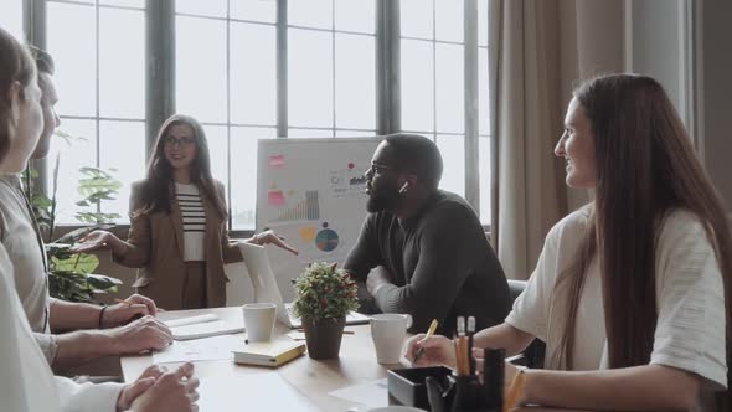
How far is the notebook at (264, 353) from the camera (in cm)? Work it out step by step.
Endpoints: (233, 359), (306, 349)
Physical span ~ 16.0 cm
Apparent span = sqrt((306 - 233)**2 + (359 - 349)**2) = 74 px
Focal length ~ 590 px
Depth = focal length * physical span / apparent span = 590 * 16.0 / 74 = 127.6 cm
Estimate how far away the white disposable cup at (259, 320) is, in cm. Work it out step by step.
Endpoints: (259, 303), (259, 342)
Physical span ~ 9.5 cm
Apparent span = 342 - 303 = 39 px
Depth = focal length * physical span / apparent span = 590 * 9.5 / 39 = 143.7 cm
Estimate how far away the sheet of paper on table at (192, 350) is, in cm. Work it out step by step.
Endpoints: (154, 353), (241, 345)
Physical span ~ 20.6 cm
Apparent span = sqrt((241 - 154)**2 + (353 - 345)**2) = 87 px
Depth = focal length * physical span / apparent span = 590 * 20.6 / 87 = 139.7 cm
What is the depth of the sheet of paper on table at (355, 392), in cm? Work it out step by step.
Endpoints: (329, 394), (387, 386)
Physical span ~ 10.1 cm
Apparent span = sqrt((387 - 329)**2 + (394 - 386)**2) = 59 px
Depth = focal length * physical span / apparent span = 590 * 10.1 / 59 = 101.0 cm
